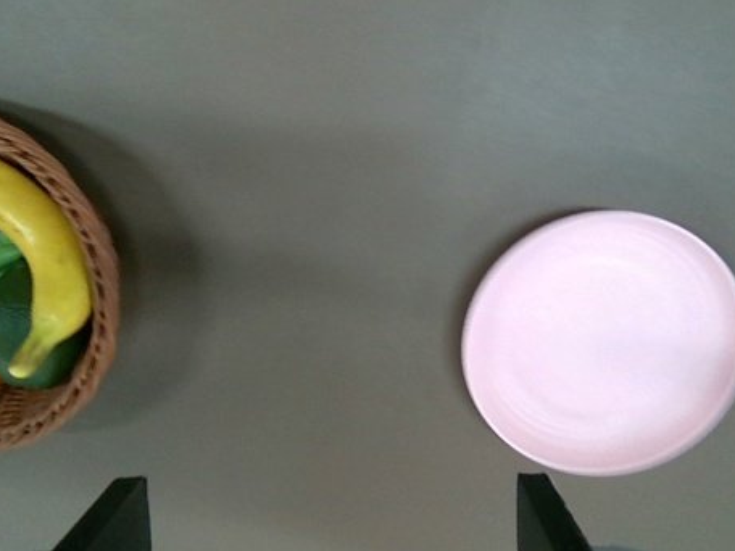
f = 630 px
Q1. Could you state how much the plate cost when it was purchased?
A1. The photo cannot show that.

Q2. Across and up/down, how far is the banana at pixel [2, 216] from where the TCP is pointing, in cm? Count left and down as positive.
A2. (22.5, -5.9)

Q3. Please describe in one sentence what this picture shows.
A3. The picture shows a pale pink plate on a plain grey surface, with a brown woven basket holding a banana and a green item at the left edge and two dark gripper fingers at the bottom.

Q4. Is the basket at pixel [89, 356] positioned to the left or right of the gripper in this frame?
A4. left

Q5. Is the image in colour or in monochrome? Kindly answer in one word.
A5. Colour

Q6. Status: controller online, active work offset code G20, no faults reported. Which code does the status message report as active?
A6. The status message reports the code G20.

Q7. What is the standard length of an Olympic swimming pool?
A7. 50 metres

